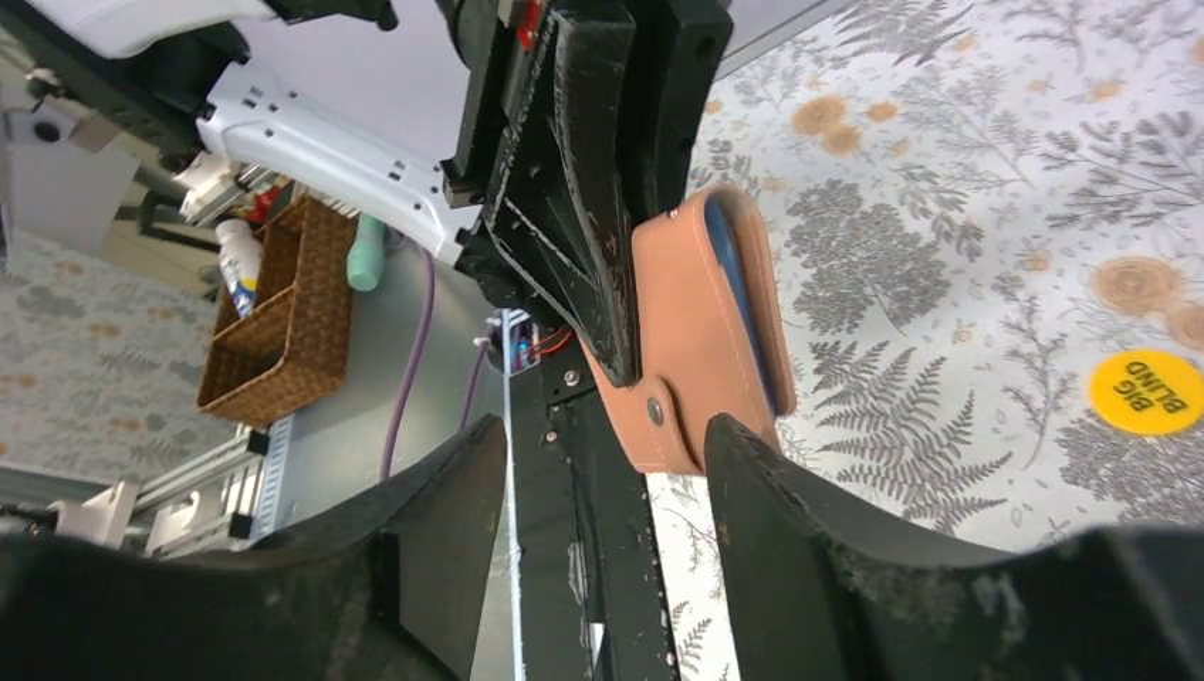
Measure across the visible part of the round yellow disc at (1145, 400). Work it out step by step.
Actual size: about 5.0 cm
Edges: (1145, 349), (1145, 436)
Size in the image = 436 - 349 = 87 px
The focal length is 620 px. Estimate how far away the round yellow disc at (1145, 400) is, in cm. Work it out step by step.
Distance = focal length * actual size / size in the image = 620 * 5.0 / 87 = 35.6 cm
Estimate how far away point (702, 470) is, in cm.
20.9
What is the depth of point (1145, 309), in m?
0.353
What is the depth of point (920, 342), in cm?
41.2
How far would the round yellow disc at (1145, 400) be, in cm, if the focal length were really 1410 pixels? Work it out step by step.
Distance = focal length * actual size / size in the image = 1410 * 5.0 / 87 = 81.0 cm
